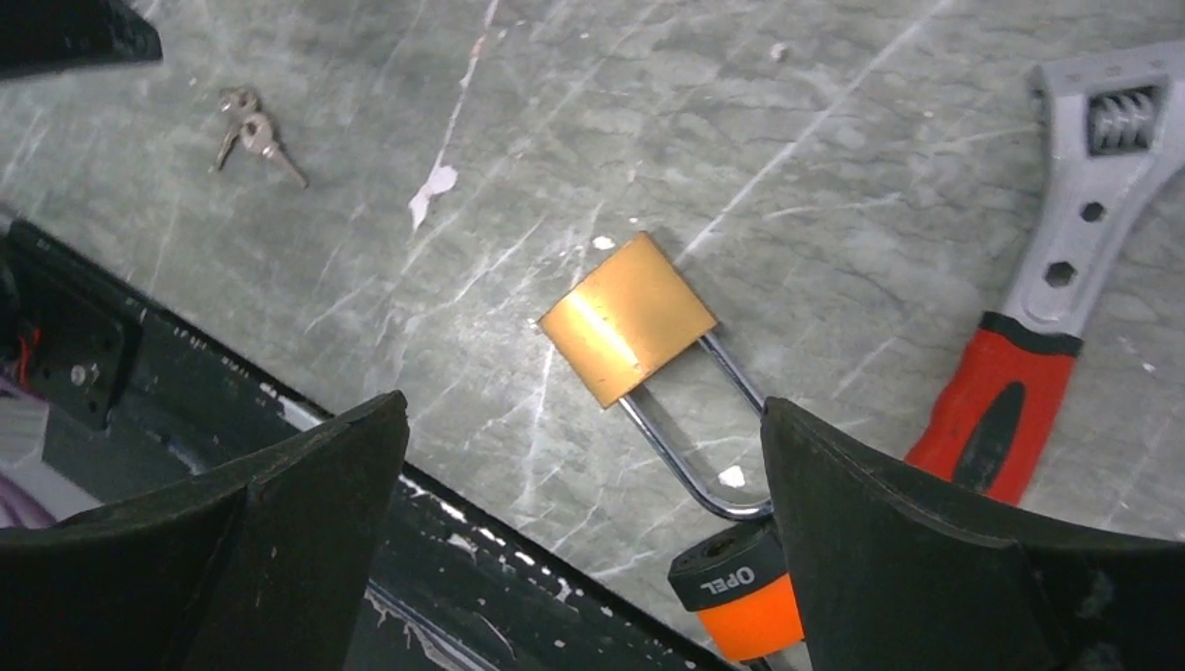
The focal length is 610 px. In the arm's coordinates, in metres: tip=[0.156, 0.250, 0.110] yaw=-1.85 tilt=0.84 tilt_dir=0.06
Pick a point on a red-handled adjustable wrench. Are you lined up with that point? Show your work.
Red-handled adjustable wrench: at (1108, 97)
Spot straight below the gripper: (665, 363)
Error right in the picture: about 0.133 m
Error up in the picture: about 0.086 m
Picture right, in the arm's axes = (cos(yaw), sin(yaw)) = (cos(-1.85), sin(-1.85)) = (-0.276, -0.961)
Picture up, in the arm's axes = (-sin(yaw), cos(yaw)) = (0.961, -0.276)
Move = error right * picture right + error up * picture up = 0.133 * (-0.276, -0.961) + 0.086 * (0.961, -0.276) = (0.046, -0.152) m
Target = tip + move = (0.156, 0.250) + (0.046, -0.152) = (0.202, 0.098) m
Length of the move = sqrt(0.046^2 + (-0.152)^2) = 0.159 m
Lined up (within 0.02 m)? 0.159 >= 0.02, so no
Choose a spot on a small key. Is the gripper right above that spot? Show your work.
Small key: at (257, 133)
Spot straight below the gripper: (665, 363)
Error right in the picture: about -0.206 m
Error up in the picture: about 0.102 m
Picture right, in the arm's axes = (cos(yaw), sin(yaw)) = (cos(-1.85), sin(-1.85)) = (-0.276, -0.961)
Picture up, in the arm's axes = (-sin(yaw), cos(yaw)) = (0.961, -0.276)
Move = error right * picture right + error up * picture up = -0.206 * (-0.276, -0.961) + 0.102 * (0.961, -0.276) = (0.155, 0.170) m
Target = tip + move = (0.156, 0.250) + (0.155, 0.170) = (0.311, 0.420) m
Length of the move = sqrt(0.155^2 + 0.170^2) = 0.230 m
Lined up (within 0.02 m)? 0.230 >= 0.02, so no
